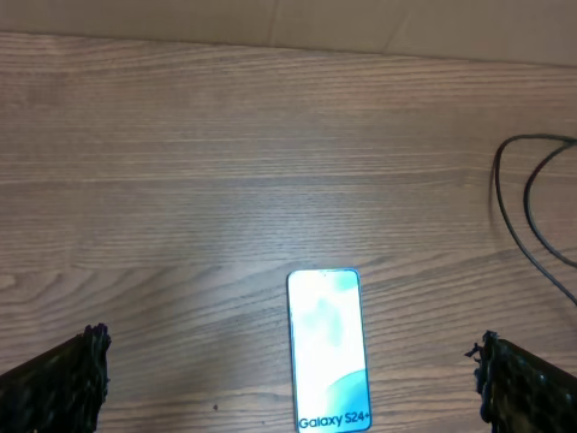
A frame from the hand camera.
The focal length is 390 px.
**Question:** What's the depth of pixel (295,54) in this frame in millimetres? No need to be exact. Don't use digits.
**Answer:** four hundred sixty-four millimetres

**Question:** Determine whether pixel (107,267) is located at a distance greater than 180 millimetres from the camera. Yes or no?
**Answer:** yes

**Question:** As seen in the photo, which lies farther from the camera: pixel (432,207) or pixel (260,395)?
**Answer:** pixel (432,207)

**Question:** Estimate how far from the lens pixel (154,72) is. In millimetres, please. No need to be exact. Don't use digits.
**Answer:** four hundred twenty-eight millimetres

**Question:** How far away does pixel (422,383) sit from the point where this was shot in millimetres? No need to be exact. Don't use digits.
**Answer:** four hundred four millimetres

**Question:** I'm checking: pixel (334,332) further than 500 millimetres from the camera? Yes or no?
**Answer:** no

